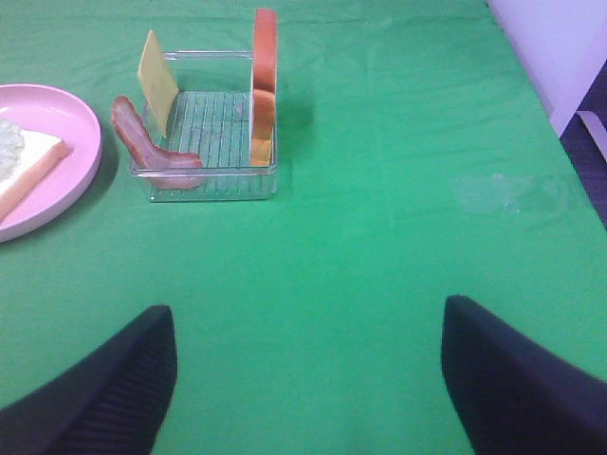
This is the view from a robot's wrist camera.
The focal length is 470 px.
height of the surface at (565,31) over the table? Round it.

6cm

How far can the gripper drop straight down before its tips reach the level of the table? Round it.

23cm

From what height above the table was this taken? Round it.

35cm

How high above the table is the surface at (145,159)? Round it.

4cm

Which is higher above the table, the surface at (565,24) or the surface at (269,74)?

the surface at (269,74)

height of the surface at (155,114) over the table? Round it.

3cm

